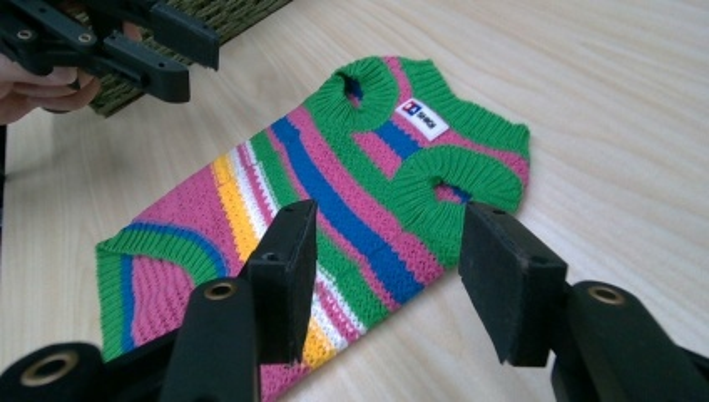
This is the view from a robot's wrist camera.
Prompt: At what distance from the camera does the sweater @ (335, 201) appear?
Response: The sweater @ (335, 201) sits about 20.7 cm away.

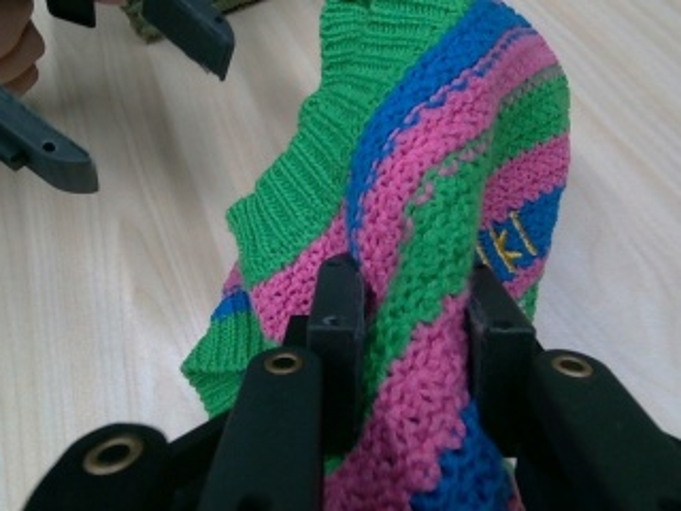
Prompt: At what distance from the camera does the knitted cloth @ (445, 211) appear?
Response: The knitted cloth @ (445, 211) sits about 8.1 cm away.

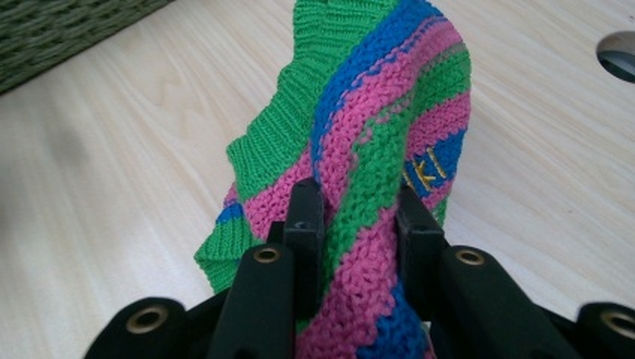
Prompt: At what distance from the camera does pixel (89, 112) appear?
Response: Pixel (89, 112) sits about 25.9 cm away.

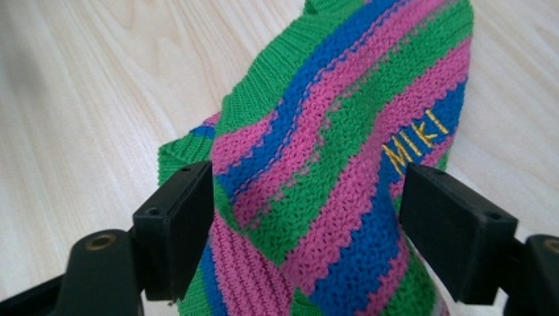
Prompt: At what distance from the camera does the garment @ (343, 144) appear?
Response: The garment @ (343, 144) sits about 9.0 cm away.

